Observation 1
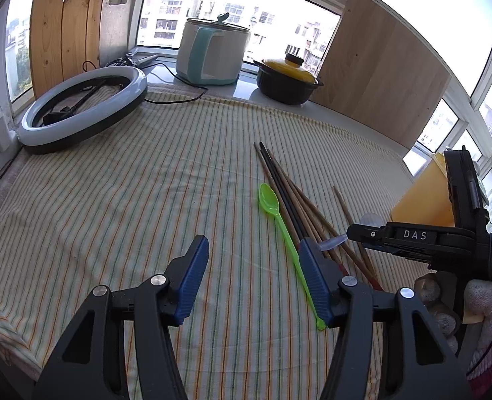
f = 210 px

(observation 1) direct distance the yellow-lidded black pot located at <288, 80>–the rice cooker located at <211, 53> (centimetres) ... 18.5
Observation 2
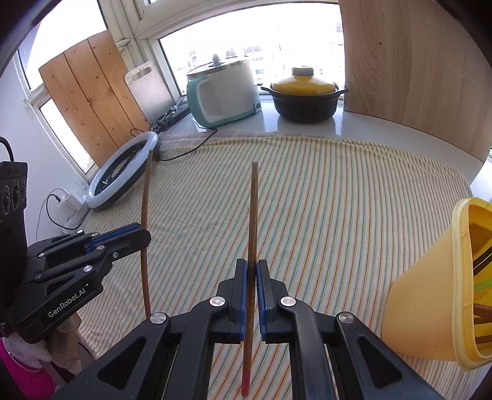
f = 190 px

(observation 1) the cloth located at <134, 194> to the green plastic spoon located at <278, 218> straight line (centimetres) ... 15.5
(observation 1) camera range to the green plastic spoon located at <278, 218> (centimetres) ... 21.8
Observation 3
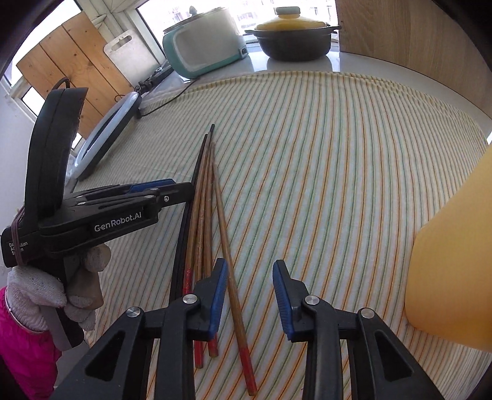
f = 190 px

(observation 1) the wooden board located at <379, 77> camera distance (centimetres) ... 47.0
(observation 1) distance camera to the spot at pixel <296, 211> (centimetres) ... 23.8
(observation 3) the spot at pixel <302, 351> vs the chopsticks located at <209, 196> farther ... chopsticks located at <209, 196>
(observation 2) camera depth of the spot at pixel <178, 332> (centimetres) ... 5.9
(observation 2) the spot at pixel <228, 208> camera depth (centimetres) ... 27.3
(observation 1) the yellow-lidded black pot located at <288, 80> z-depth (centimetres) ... 40.8
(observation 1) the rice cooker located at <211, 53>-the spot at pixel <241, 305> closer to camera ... spot at pixel <241, 305>
